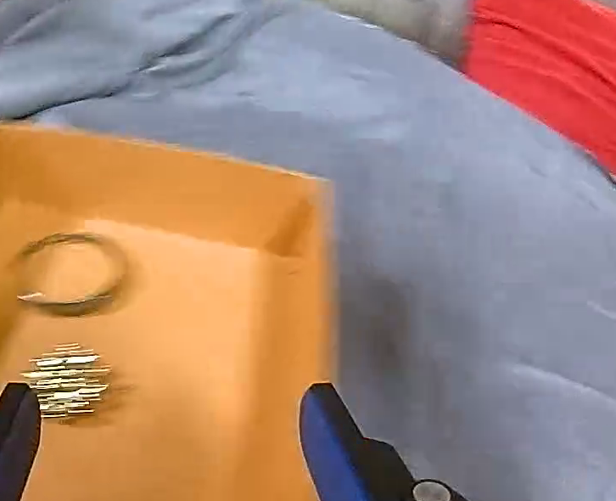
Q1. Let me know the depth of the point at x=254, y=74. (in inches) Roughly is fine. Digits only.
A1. 22

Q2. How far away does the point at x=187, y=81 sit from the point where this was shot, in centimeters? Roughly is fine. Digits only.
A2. 53

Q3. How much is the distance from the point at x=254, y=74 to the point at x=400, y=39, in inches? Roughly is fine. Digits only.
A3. 9

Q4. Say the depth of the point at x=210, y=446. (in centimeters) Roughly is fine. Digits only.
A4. 21

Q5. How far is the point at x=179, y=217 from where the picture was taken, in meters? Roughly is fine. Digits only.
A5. 0.30

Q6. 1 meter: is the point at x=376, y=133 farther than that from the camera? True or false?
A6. False

